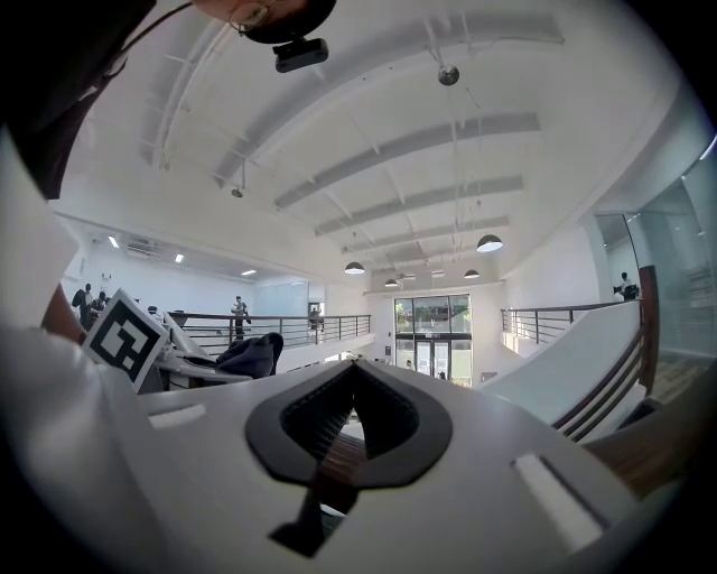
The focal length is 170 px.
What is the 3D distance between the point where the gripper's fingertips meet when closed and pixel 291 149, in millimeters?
2625

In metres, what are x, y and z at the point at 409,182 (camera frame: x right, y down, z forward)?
(0.843, -1.614, 2.451)

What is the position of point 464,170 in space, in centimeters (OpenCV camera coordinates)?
(162.7, -168.5, 204.9)

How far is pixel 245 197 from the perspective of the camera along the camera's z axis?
2.45m

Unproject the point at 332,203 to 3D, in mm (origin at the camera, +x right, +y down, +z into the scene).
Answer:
(-482, -1489, 3035)

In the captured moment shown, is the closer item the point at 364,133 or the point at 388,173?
the point at 364,133

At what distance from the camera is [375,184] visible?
8.389 ft

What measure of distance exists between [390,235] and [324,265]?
1837 mm

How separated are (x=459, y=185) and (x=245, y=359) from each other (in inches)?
130.83

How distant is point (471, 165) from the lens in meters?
1.93

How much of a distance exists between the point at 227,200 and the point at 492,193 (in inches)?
172.54

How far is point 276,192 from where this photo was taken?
2.62 m

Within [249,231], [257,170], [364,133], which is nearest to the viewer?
[364,133]

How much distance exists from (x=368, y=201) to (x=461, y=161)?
169.9 cm

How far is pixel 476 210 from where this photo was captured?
2.82 metres

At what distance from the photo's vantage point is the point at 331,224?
12.205ft

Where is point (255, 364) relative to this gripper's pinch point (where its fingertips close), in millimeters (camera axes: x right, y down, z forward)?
(-95, 31, 39)

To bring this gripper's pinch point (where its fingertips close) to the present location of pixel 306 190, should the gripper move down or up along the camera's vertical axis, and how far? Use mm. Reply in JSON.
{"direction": "up", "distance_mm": 1591}

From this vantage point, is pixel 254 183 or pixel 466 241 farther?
pixel 466 241

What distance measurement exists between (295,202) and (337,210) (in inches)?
34.27

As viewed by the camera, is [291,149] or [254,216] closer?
[291,149]

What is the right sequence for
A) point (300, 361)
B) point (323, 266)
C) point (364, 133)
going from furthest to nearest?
point (323, 266), point (300, 361), point (364, 133)

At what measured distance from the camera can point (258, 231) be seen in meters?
2.79

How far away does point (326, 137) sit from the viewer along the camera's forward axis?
5.561 ft

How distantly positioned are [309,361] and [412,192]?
13.125 feet

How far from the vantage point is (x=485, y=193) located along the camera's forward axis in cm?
221.0

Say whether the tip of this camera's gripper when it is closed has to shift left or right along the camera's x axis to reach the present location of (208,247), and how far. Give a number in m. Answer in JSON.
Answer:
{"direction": "left", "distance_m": 2.269}
